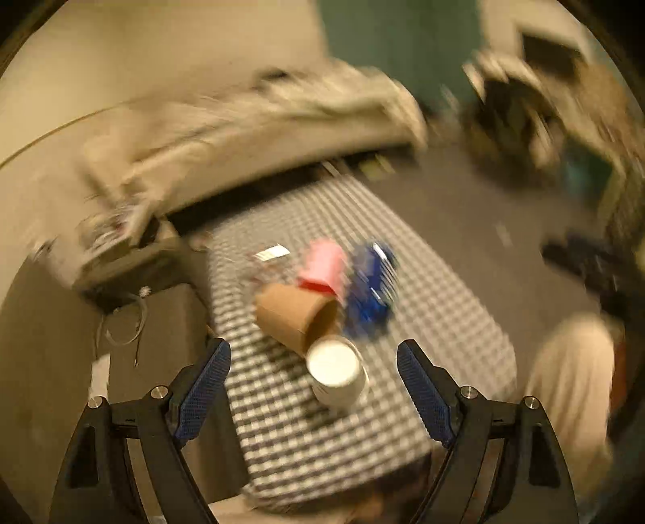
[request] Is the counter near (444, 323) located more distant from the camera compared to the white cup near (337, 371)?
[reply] yes
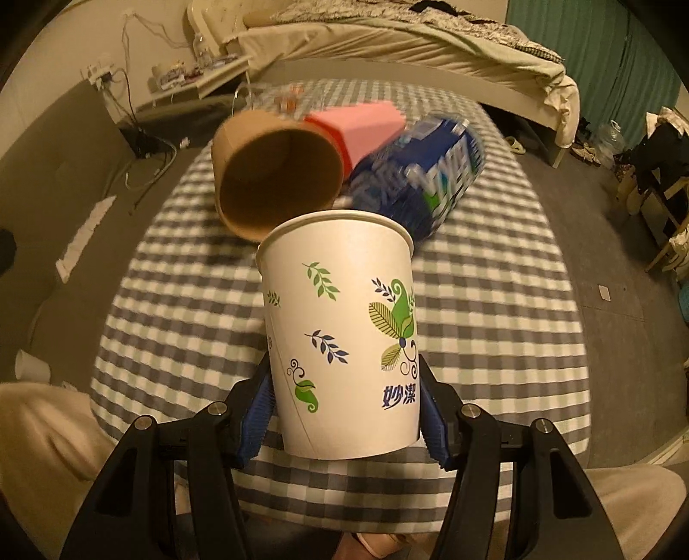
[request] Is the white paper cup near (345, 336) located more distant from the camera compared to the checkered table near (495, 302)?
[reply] no
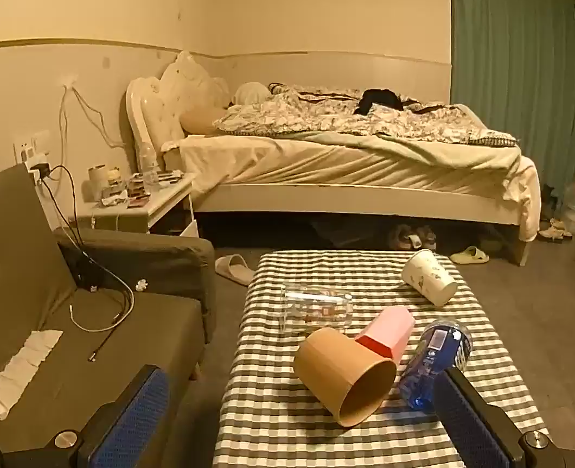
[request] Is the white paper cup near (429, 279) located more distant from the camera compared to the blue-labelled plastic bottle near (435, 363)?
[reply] yes
